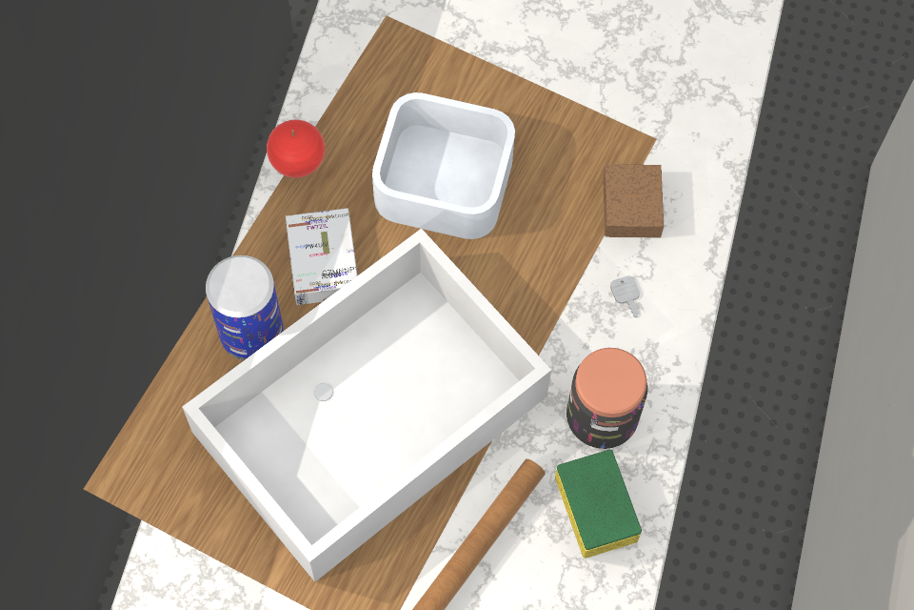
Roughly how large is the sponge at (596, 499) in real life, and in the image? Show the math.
Actual size ≈ 9.4 cm
Edges: (581, 457), (614, 549)
Apparent size = √((614 - 581)² + (549 - 457)²) = 98 px
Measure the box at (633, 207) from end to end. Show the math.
Actual size ≈ 7.8 cm
Edges: (633, 165), (633, 236)
Apparent size = 236 - 165 = 71 px
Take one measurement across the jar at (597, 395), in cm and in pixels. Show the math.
Actual size ≈ 7.2 cm
Edges: (570, 389), (643, 407)
Apparent size = √((643 - 570)² + (407 - 389)²) = 75 px
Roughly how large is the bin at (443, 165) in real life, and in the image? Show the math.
Actual size ≈ 13.8 cm
Edges: (378, 150), (507, 180)
Apparent size = √((507 - 378)² + (180 - 150)²) = 132 px
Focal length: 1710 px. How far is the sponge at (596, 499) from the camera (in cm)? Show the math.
Depth = focal length · actual size / apparent size = 1710 · 9.4 / 98 = 164.0 cm
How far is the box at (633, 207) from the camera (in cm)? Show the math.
Depth = focal length · actual size / apparent size = 1710 · 7.8 / 71 = 187.9 cm
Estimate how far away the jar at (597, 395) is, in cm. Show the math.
Depth = focal length · actual size / apparent size = 1710 · 7.2 / 75 = 164.2 cm
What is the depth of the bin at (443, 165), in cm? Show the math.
Depth = focal length · actual size / apparent size = 1710 · 13.8 / 132 = 178.8 cm
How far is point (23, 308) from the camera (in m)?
1.955
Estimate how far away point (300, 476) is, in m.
1.702
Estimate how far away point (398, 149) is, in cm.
185.1
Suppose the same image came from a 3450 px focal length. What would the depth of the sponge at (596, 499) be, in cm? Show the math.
Depth = focal length · actual size / apparent size = 3450 · 9.4 / 98 = 330.9 cm
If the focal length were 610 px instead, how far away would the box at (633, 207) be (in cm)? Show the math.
Depth = focal length · actual size / apparent size = 610 · 7.8 / 71 = 67.0 cm
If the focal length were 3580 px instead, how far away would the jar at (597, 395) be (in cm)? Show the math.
Depth = focal length · actual size / apparent size = 3580 · 7.2 / 75 = 343.7 cm
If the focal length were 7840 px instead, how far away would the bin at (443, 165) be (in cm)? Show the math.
Depth = focal length · actual size / apparent size = 7840 · 13.8 / 132 = 819.6 cm
